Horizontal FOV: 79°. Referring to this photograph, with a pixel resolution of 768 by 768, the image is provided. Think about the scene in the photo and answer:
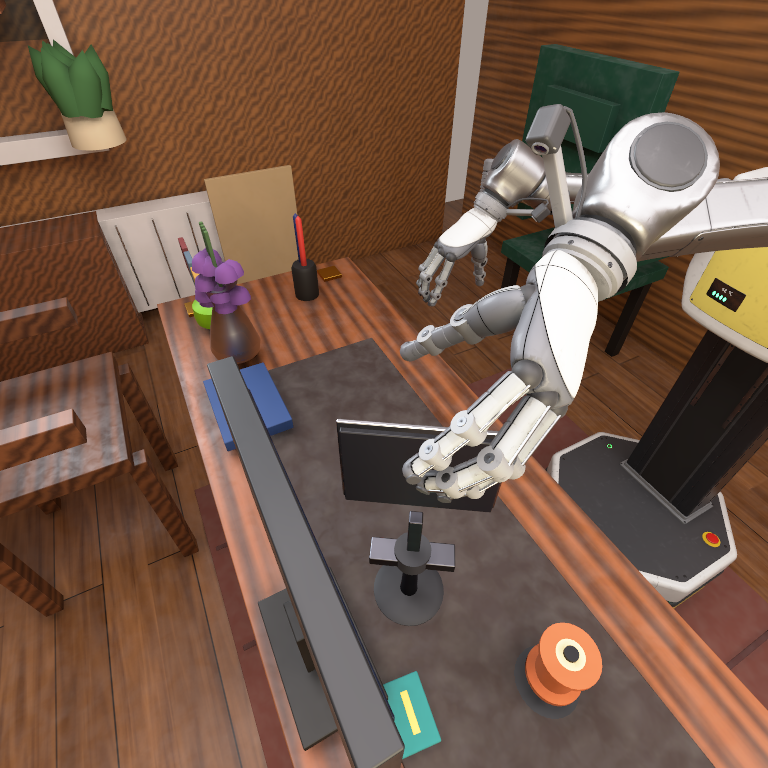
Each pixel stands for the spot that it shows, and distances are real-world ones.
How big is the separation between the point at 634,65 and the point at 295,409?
1.45 m

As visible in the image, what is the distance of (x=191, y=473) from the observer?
6.029ft

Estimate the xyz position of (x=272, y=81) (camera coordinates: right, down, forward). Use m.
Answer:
(-0.530, -1.437, 2.196)

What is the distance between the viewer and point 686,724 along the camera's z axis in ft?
2.05

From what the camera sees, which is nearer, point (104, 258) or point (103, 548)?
point (103, 548)

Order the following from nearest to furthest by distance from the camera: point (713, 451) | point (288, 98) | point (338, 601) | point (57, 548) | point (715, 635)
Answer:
1. point (338, 601)
2. point (713, 451)
3. point (715, 635)
4. point (57, 548)
5. point (288, 98)

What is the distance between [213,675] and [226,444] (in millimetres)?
860

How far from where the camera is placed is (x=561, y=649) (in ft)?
1.89

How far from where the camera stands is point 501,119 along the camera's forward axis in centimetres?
281.4

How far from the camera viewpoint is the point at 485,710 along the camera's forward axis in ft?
2.05

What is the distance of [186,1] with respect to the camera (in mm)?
1880

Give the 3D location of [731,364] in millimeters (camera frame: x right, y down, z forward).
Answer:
(849, -48, 1130)

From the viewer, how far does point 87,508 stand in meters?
1.72

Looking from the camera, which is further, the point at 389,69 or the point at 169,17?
the point at 389,69

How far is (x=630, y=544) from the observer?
135.5 cm

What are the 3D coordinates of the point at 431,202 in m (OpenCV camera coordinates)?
(0.313, -1.196, 3.047)

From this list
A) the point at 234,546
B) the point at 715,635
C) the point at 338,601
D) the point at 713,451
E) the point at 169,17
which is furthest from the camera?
the point at 169,17

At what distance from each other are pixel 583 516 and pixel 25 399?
1498 mm

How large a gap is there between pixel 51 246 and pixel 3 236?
0.827ft

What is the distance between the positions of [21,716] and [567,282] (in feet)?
5.79

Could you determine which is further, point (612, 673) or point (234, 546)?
point (234, 546)

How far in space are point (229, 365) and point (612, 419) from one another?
1963 millimetres

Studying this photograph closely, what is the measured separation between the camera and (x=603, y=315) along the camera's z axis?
260.1 cm
